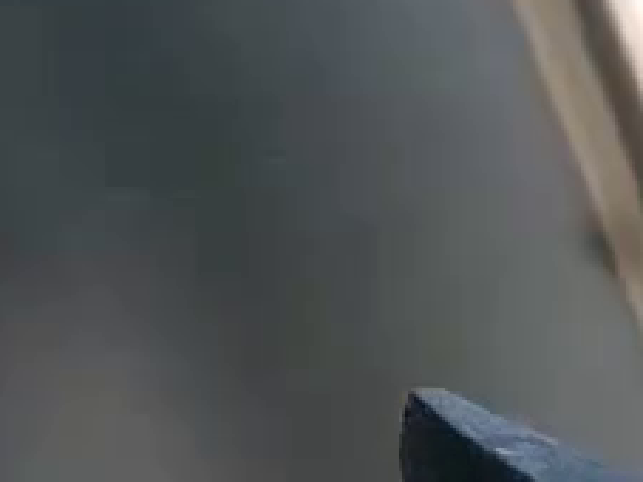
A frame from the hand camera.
Quick check: how far is the surface at 273,457 from the surface at 301,239? 9.1 cm
How far into the scene is the surface at 443,9, counting from the camera? 41.7 cm
Is the surface at 250,245 less than 80 cm away from where the picture was taken? Write 1 for yes and 0 for no. 1
Any idea how far the surface at 145,94 is from the surface at 196,347? 10.2 cm
Quick one: depth of the surface at 196,347? 36.9 cm
